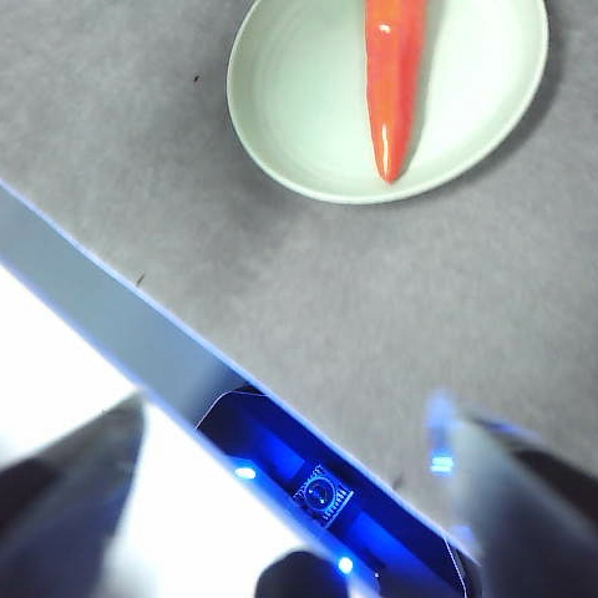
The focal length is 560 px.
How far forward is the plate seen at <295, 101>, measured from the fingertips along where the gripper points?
11.8 in.
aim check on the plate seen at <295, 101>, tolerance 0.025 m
No.
